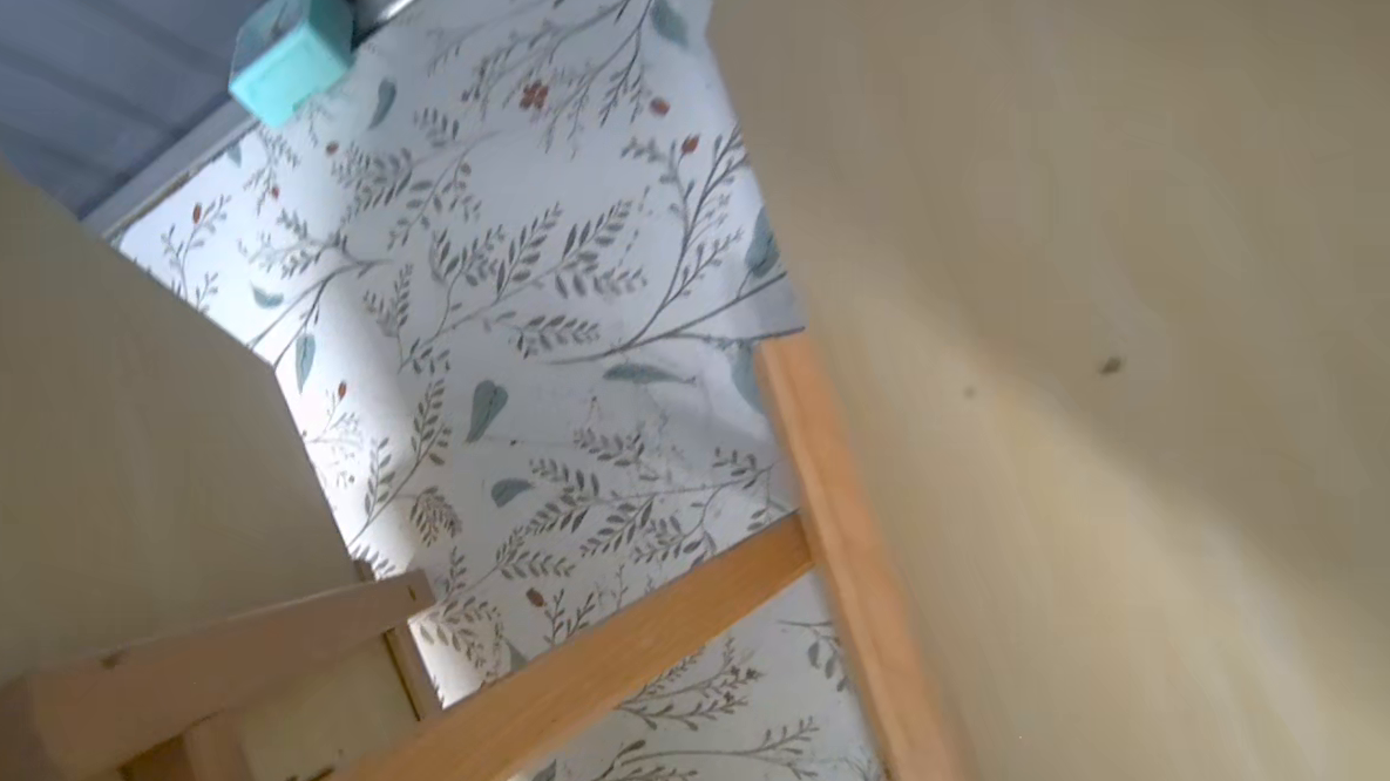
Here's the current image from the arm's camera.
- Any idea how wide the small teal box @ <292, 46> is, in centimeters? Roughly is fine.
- I'd estimate 7 centimeters.
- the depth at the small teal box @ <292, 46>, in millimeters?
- Estimated at 396 millimeters.
